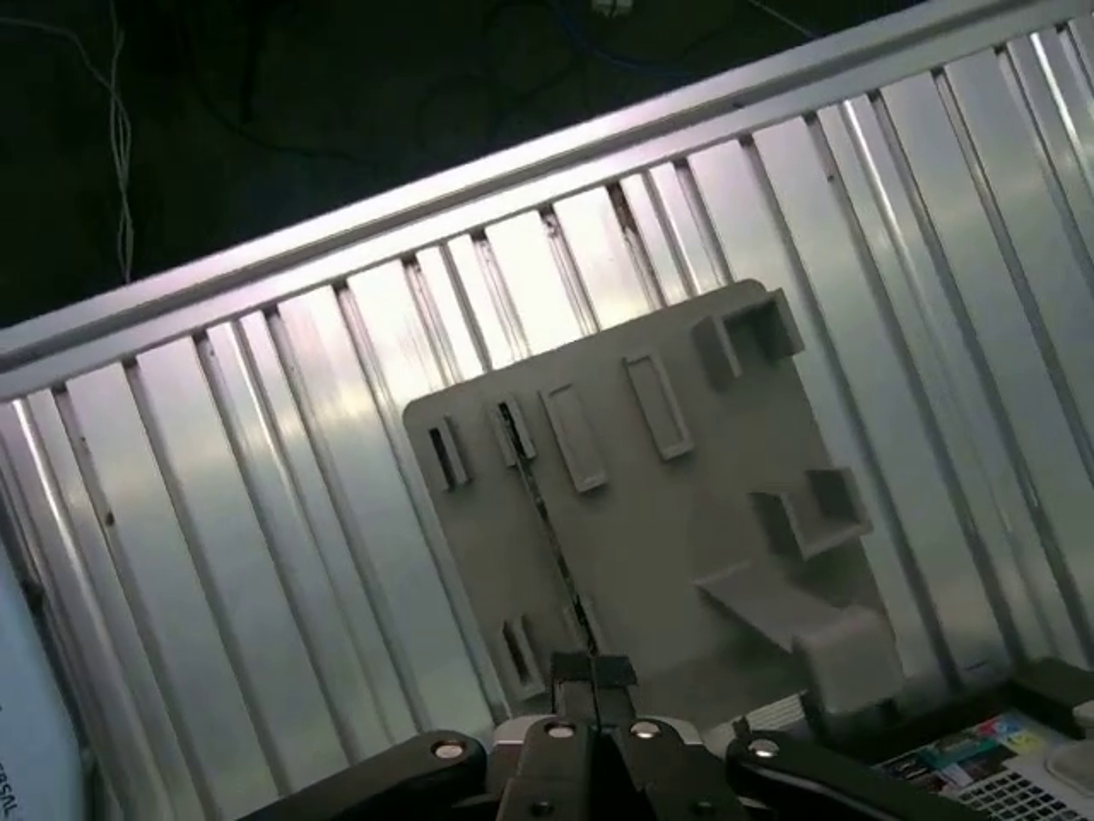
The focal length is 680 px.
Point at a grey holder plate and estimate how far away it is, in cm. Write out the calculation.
Location: (681, 466)
Endpoints: (587, 339), (726, 718)
Size in pixels = sqrt((726 - 587)^2 + (718 - 339)^2) = 404 px
Real size ≈ 21.4 cm
Distance = focal length * real size / size in pixels = 680 * 21.4 / 404 = 36.0 cm
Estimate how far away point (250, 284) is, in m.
0.363
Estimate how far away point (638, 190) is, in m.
0.372
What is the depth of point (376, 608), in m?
0.361
